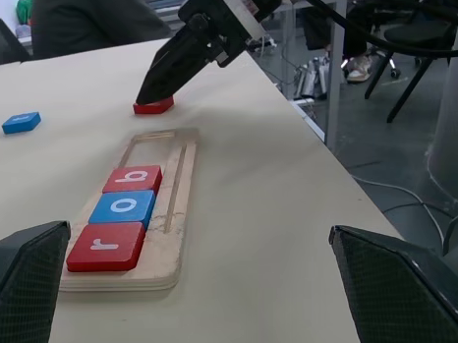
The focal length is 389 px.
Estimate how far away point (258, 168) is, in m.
0.246
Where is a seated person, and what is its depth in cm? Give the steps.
Location: (87, 13)
Opposite edges: (32, 17), (147, 4)
Size in the image = √((147 − 32)² + (17 − 4)²) = 116 px
Actual size ≈ 30.3 cm
Depth = focal length × actual size ÷ size in the image = 389 × 30.3 ÷ 116 = 101.6 cm
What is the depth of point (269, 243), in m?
0.184
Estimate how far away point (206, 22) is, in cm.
27.5
